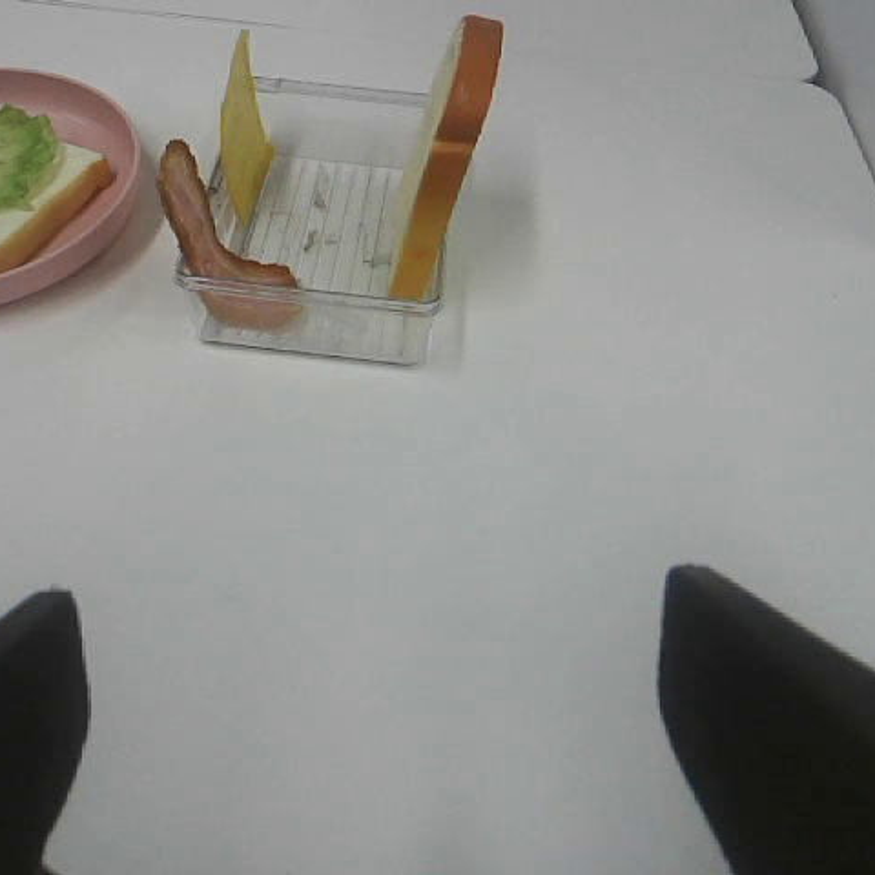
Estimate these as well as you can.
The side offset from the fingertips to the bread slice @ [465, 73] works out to 2.2 inches to the right.
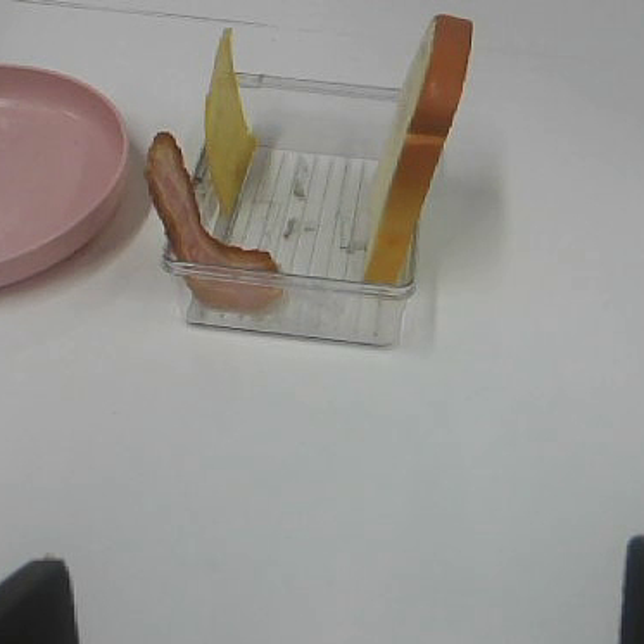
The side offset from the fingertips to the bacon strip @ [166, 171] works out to 3.1 inches to the left.
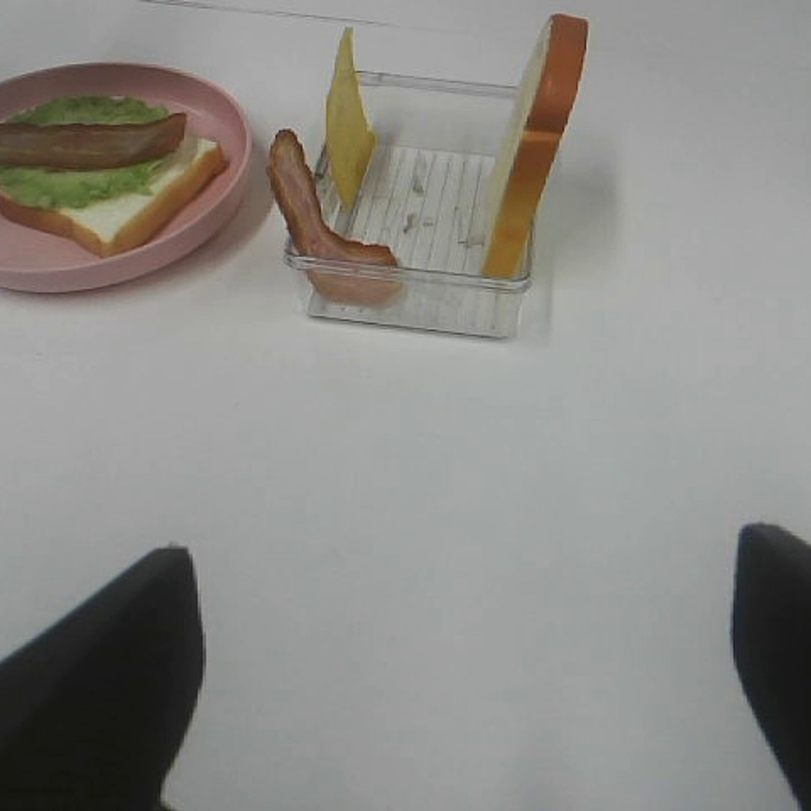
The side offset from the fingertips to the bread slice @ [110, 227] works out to 7.4 inches to the left.
